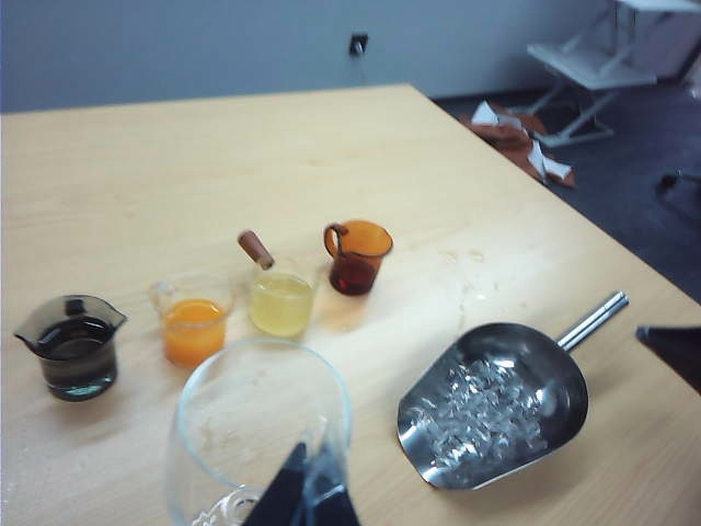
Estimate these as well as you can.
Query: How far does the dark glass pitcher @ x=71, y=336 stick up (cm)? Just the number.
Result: 6.0
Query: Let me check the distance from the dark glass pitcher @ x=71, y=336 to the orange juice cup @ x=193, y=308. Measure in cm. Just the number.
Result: 9.1
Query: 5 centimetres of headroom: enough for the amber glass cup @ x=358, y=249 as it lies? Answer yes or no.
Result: No
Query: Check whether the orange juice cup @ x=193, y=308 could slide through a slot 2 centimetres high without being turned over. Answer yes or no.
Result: No
